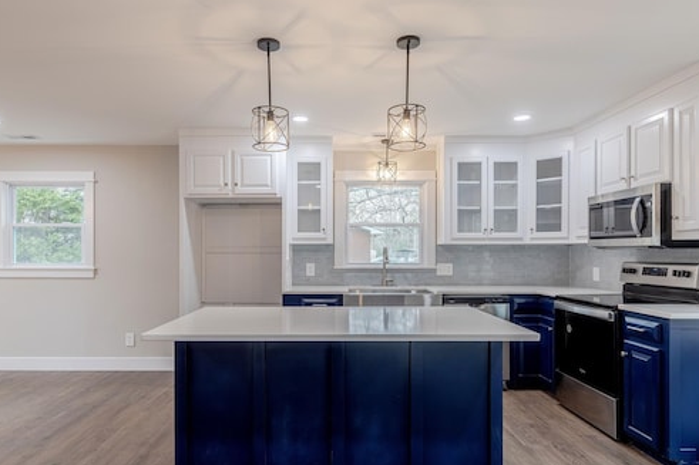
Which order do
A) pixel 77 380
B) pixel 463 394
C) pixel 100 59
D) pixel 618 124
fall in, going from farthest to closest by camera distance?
1. pixel 77 380
2. pixel 618 124
3. pixel 100 59
4. pixel 463 394

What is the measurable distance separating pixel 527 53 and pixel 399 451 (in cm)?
233

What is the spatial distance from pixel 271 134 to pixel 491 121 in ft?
7.92

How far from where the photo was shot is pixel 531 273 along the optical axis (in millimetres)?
4843

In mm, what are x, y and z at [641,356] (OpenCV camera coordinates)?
(1797, 769, 2836)

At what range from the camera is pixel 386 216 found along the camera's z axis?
16.0ft

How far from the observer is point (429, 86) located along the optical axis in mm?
3216

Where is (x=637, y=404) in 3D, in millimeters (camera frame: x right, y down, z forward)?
(1807, 1089, 2878)

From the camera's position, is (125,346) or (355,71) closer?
(355,71)

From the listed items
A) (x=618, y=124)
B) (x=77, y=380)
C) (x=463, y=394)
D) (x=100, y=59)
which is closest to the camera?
(x=463, y=394)

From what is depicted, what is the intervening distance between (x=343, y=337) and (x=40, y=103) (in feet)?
10.2

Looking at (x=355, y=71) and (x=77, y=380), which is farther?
(x=77, y=380)

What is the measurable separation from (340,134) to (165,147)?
1948 millimetres

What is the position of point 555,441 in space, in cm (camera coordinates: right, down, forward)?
(139, 142, 305)

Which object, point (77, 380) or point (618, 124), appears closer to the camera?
point (618, 124)

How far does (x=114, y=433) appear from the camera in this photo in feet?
10.1

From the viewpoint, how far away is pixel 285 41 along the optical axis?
2503mm

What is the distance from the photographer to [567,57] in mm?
2801

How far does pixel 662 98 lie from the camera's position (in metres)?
3.19

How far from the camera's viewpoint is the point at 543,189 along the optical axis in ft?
14.9

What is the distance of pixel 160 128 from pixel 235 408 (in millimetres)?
2926

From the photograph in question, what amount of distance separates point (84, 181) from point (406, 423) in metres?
4.27

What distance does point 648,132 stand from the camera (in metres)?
3.30
